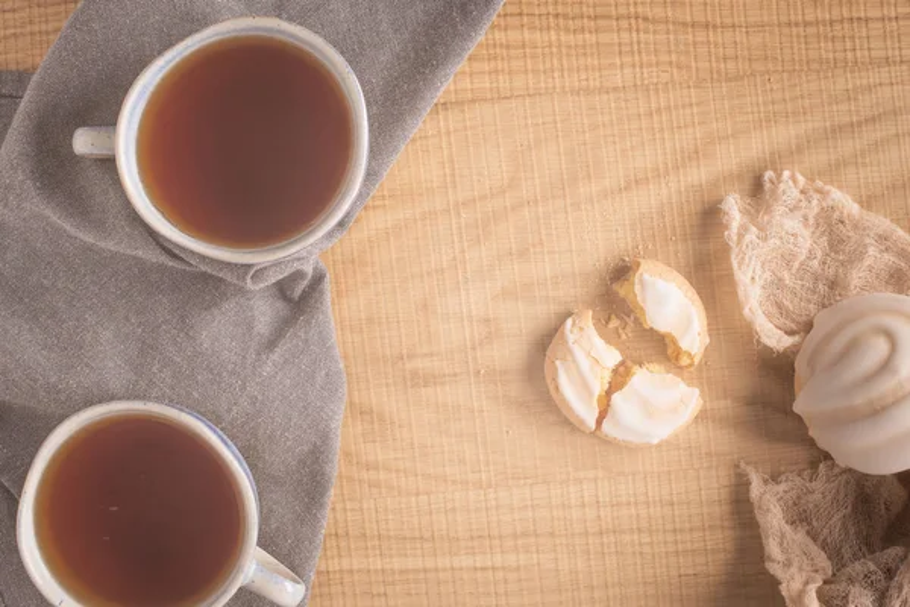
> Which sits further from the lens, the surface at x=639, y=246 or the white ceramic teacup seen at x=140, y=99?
surface at x=639, y=246
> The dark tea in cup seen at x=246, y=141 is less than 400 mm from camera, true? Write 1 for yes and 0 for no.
0
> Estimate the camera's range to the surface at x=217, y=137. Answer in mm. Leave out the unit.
572
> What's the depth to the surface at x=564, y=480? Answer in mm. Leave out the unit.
683
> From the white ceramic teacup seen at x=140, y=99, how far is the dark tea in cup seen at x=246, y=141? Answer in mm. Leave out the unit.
43
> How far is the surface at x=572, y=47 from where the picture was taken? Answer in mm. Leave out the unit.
679
